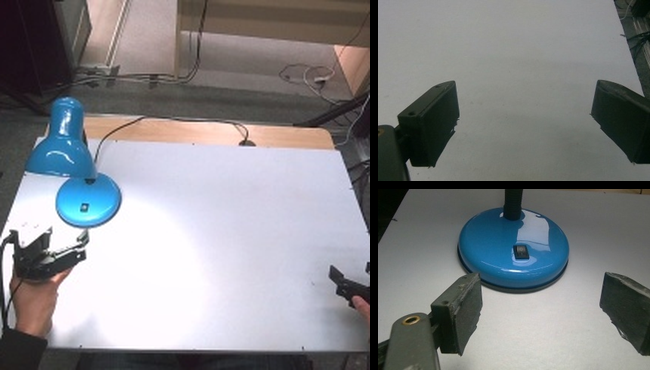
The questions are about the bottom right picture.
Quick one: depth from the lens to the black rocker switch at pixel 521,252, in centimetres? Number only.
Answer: 18.2
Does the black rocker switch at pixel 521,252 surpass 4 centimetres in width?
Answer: no
